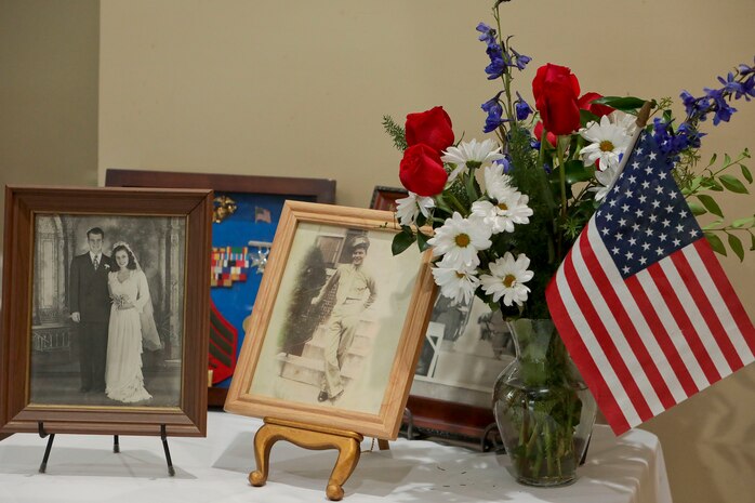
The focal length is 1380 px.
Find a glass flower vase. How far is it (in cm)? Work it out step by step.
Position in the image: (543, 406)
Edge pixels: (534, 319), (550, 484)
Apparent size = sqrt((550 - 534)^2 + (484 - 319)^2) = 166 px
Real size: about 20.8 cm
Depth = focal length * real size / apparent size = 1380 * 20.8 / 166 = 172.9 cm
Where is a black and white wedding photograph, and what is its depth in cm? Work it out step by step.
Position in the image: (107, 309)
Edge pixels: (103, 405), (111, 216)
Apparent size = sqrt((111 - 103)^2 + (405 - 216)^2) = 189 px
Real size: about 24.3 cm
Depth = focal length * real size / apparent size = 1380 * 24.3 / 189 = 177.4 cm
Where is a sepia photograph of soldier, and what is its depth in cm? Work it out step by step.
Position in the image: (336, 318)
Edge pixels: (306, 402), (367, 232)
Apparent size = sqrt((367 - 306)^2 + (402 - 232)^2) = 181 px
Real size: about 23.6 cm
Depth = focal length * real size / apparent size = 1380 * 23.6 / 181 = 179.9 cm
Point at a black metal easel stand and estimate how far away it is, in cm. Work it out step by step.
Position in the image: (114, 447)
Edge pixels: (45, 447), (170, 451)
Apparent size = sqrt((170 - 45)^2 + (451 - 447)^2) = 125 px
Real size: about 16.4 cm
Depth = focal length * real size / apparent size = 1380 * 16.4 / 125 = 181.1 cm
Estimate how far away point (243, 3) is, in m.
2.152
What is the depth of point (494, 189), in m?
1.668
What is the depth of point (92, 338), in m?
1.776
